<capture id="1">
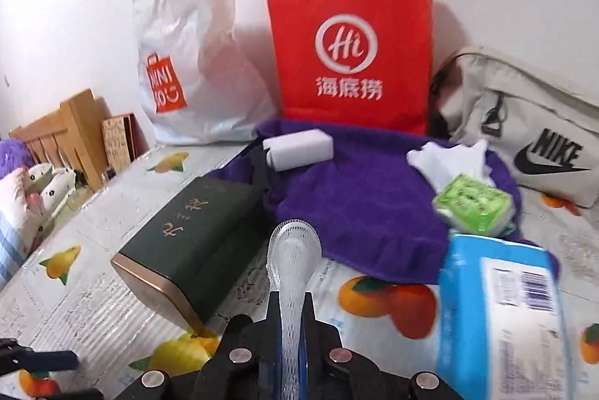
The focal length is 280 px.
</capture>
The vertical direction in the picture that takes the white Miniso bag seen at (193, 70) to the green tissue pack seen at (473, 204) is down.
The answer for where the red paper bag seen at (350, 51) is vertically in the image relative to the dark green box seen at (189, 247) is up.
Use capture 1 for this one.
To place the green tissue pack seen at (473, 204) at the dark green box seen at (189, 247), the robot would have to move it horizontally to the left in the image.
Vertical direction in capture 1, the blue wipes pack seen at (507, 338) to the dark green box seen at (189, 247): up.
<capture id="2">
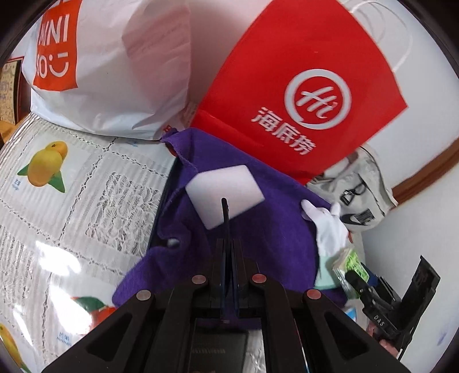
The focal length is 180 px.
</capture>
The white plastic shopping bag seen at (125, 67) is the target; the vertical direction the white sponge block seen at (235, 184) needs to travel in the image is up.
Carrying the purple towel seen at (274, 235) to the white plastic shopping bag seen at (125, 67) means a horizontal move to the left in the frame.
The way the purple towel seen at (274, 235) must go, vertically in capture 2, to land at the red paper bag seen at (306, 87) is up.
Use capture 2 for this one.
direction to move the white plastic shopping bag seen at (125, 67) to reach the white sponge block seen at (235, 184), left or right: right
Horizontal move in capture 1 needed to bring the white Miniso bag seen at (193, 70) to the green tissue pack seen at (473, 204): right.
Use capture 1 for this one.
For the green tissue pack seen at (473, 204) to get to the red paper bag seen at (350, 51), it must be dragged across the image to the left.
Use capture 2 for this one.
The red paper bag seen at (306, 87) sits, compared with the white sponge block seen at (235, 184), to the right in the photo.
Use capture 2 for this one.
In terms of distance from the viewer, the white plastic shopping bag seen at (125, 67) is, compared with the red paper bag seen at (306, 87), closer.
